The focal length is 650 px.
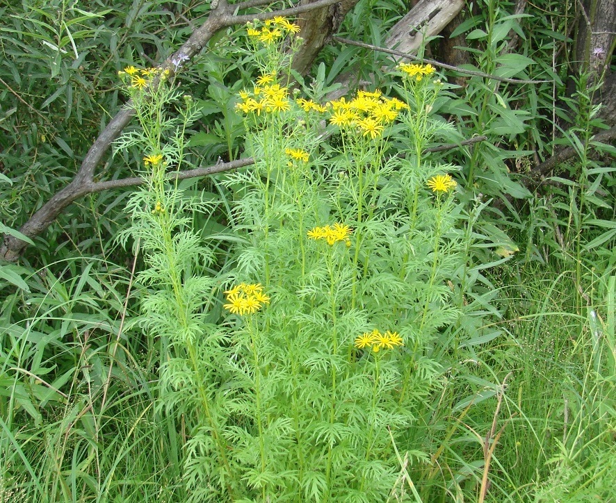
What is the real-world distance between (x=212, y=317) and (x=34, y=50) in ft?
4.18

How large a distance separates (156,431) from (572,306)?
207 cm

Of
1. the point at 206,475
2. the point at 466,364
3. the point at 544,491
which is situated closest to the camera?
the point at 544,491

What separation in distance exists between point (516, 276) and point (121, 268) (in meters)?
1.98

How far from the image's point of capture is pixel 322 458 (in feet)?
6.21

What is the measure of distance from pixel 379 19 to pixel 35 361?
2369 mm

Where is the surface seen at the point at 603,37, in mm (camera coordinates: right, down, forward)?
(1765, -1280, 3891)

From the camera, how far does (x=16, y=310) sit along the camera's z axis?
2.81m

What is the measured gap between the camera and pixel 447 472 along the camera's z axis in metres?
2.32

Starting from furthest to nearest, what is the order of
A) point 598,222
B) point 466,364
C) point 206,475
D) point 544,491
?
point 598,222 → point 466,364 → point 206,475 → point 544,491

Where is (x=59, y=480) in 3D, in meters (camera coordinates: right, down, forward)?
(-0.83, 0.76, 2.18)

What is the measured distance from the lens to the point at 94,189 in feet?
8.66

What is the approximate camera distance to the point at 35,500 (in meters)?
2.14

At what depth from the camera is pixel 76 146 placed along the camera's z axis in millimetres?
3162

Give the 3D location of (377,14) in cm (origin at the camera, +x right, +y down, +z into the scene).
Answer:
(41, -139, 382)

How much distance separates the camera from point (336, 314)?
186 cm

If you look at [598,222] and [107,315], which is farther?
[598,222]

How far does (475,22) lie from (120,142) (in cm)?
189

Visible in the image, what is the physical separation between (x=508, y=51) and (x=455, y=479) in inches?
106

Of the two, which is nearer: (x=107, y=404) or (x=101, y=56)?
(x=107, y=404)

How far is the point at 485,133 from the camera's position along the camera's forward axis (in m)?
3.12

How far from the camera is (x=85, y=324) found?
263cm

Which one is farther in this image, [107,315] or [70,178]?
[70,178]
